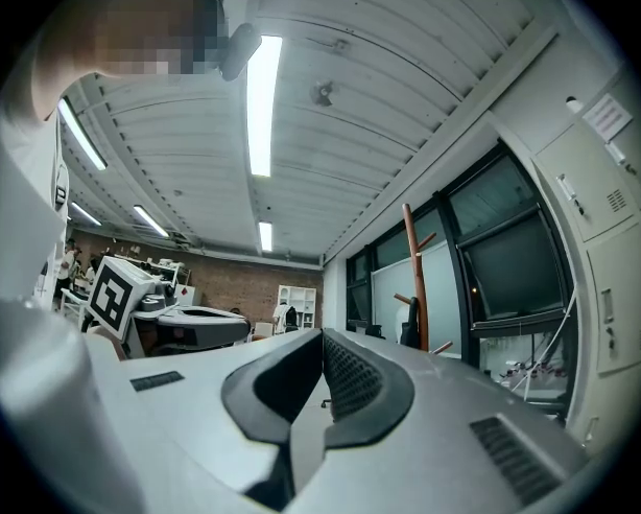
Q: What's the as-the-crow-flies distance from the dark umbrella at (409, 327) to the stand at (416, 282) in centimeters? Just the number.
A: 16
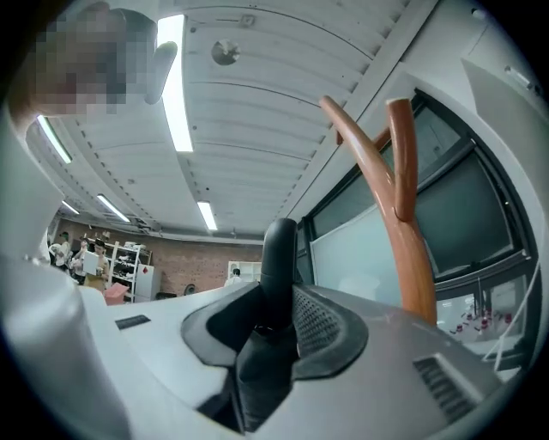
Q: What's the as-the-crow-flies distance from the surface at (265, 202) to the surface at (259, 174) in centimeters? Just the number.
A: 82
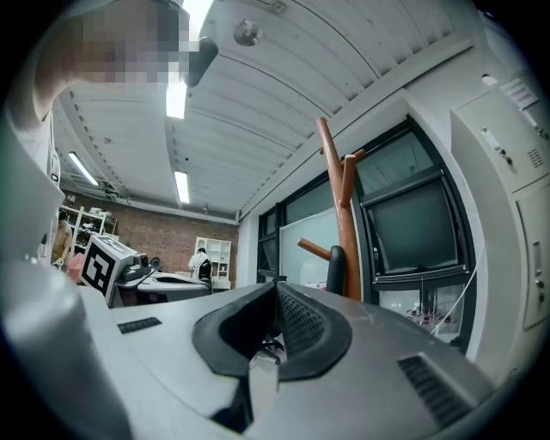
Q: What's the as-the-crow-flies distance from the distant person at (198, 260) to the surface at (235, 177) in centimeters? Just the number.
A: 210
